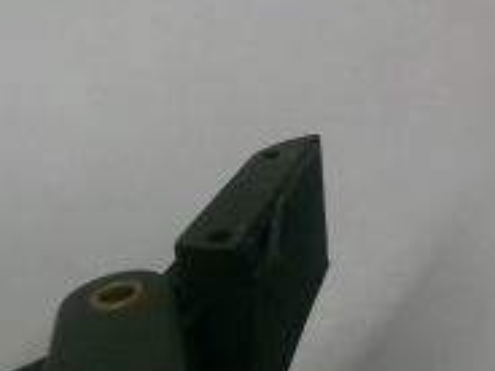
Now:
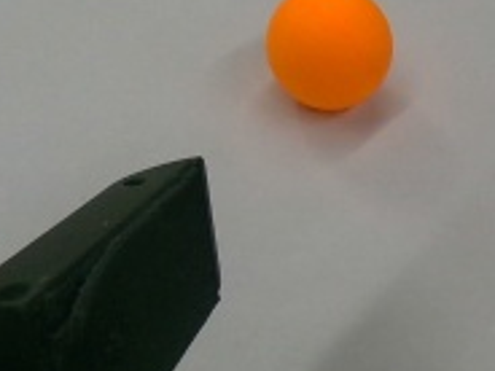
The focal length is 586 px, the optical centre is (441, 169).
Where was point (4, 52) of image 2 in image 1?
out of view
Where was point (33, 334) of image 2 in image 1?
on the gripper
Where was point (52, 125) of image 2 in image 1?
out of view
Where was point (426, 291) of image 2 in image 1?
out of view
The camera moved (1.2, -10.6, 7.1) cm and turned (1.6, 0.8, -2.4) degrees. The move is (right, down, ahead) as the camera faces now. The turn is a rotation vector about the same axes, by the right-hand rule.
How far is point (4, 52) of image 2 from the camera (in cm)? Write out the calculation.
Same point in image 1: out of view, so can't triangulate
Depth by eye: about 18.9 cm
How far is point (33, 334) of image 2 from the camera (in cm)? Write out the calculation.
Same point in image 1: it moves with the camera, so can't triangulate
Depth by eye: about 5.6 cm
